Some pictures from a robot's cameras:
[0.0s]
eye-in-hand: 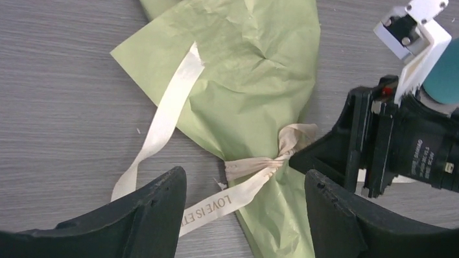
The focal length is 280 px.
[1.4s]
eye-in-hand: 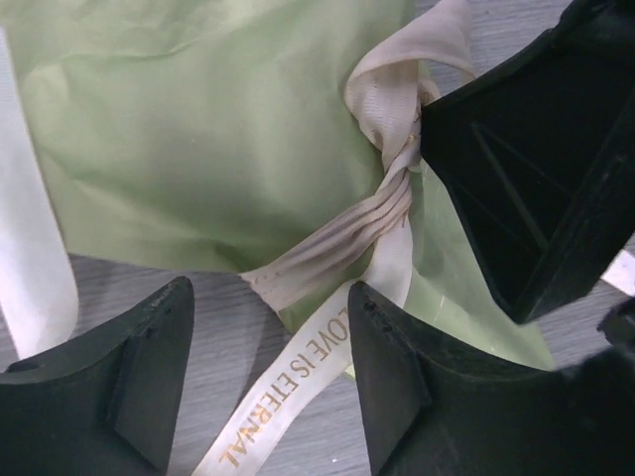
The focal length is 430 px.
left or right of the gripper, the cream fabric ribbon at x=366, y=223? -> Looks like right.
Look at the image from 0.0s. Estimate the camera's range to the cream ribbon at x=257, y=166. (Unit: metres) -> Its depth is about 0.291 m.
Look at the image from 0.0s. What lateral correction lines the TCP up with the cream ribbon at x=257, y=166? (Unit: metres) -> About 0.011 m right, I think.
